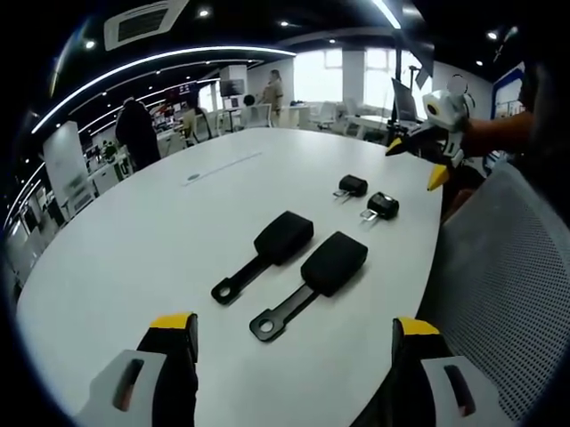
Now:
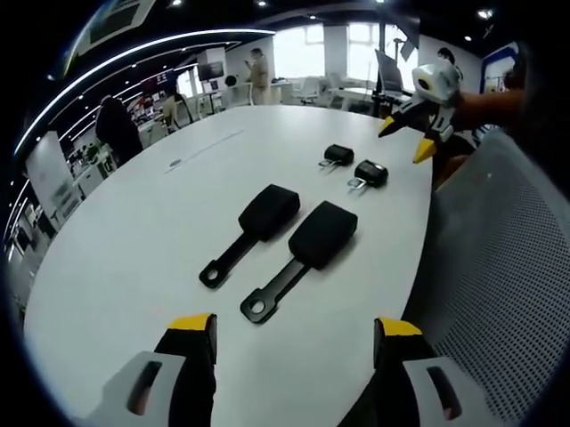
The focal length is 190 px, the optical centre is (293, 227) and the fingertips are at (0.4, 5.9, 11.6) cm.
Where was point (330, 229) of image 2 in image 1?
[341, 258]
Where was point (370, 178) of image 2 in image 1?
[381, 210]
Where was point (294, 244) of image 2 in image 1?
[306, 270]
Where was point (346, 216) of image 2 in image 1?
[357, 247]
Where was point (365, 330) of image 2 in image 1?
[370, 353]
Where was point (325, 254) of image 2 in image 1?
[335, 282]
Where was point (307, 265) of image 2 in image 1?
[317, 291]
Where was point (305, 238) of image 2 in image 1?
[317, 266]
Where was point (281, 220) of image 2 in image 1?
[295, 246]
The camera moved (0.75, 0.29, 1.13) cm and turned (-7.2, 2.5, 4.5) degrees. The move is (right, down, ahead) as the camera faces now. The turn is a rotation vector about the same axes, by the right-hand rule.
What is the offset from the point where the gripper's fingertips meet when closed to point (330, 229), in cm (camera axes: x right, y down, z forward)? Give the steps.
Same point in image 1: (341, 258)
Lens distortion: small
Corrected for the turn = (341, 258) rotated by (7.2, -2.5, -4.5) degrees = (333, 230)
Shift in x = 333 - 330 = 3 px, too small to triangulate
Depth by eye ≈ 20.1 cm
Right of the camera = (x - centre x) × depth / focal length = (330 - 293) × 20.1 / 190 = 3.9 cm
Down from the camera = (y - centre y) × depth / focal length = (229 - 227) × 20.1 / 190 = 0.2 cm
Offset = (right, down, depth) - fingertips = (3.9, 0.2, 20.1) - (0.4, 5.9, 11.6) = (3.5, -5.7, 8.5) cm
Between the fingers? no
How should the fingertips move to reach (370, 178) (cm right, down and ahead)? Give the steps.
Same point in image 1: (381, 210)
Lens distortion: small
Corrected for the turn = (381, 210) rotated by (7.2, -2.5, -4.5) degrees = (370, 179)
Shift in y = 179 - 178 = 1 px, too small to triangulate
Depth by eye ≈ 29.3 cm
Right of the camera ≈ 12.8 cm
Down from the camera ≈ -8.3 cm
Offset = (right, down, depth) - fingertips = (12.8, -8.3, 29.3) - (0.4, 5.9, 11.6) = (12.4, -14.2, 17.7) cm
Between the fingers? no
